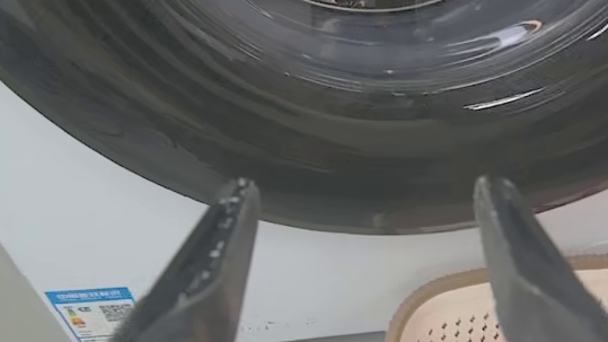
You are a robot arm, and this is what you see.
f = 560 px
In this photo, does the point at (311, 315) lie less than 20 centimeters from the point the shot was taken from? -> no
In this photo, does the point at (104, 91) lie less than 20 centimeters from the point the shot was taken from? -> no
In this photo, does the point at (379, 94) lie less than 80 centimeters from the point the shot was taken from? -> yes
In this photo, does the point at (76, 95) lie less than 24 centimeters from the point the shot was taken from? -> no
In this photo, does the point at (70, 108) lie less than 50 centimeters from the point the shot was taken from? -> yes
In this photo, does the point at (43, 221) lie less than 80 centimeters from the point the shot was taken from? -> yes
